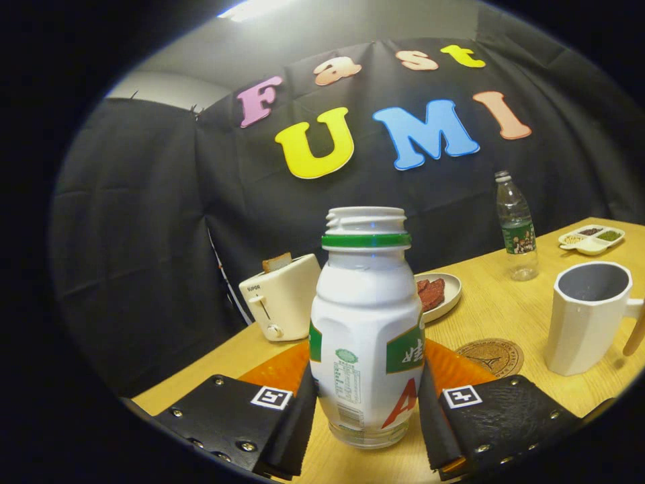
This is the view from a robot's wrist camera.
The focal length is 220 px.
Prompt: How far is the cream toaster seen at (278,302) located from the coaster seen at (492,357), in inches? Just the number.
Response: 13

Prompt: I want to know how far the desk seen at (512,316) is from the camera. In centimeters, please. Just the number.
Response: 19

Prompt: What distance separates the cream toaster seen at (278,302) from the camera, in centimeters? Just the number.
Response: 37

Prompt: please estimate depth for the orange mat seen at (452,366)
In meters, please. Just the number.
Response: 0.08

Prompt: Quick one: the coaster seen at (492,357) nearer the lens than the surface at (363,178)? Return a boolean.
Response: True

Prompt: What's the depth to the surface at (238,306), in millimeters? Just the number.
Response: 877

